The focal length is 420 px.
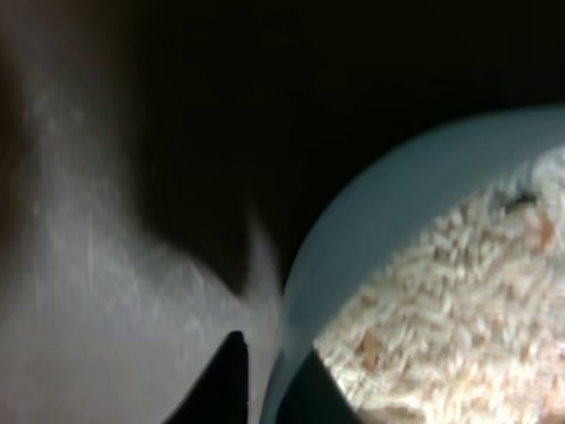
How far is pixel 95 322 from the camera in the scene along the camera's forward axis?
0.352ft

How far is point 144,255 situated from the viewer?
0.334 feet

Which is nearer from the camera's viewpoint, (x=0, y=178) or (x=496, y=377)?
(x=0, y=178)

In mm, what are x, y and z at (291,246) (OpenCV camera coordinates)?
(2, 9, 106)

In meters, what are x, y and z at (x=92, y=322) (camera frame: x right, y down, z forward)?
(-0.050, 0.029, 0.107)

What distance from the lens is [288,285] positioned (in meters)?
0.108

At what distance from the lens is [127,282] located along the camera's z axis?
104 millimetres

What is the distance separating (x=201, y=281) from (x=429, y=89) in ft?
0.235

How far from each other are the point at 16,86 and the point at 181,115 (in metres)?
0.034

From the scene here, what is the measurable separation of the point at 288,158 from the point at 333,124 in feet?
0.041

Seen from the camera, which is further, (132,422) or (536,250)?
(132,422)

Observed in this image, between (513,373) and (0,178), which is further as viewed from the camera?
(513,373)

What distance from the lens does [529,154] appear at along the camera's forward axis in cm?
9.5

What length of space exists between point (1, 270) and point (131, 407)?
5.5cm

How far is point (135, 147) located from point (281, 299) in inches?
2.13

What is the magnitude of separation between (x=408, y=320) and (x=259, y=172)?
2.00 inches

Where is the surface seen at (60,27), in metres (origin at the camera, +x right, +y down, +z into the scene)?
(-0.044, -0.037, 0.080)

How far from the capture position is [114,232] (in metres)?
0.098

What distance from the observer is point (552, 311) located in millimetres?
107

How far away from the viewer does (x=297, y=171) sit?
0.098 metres

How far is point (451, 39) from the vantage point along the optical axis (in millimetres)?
92
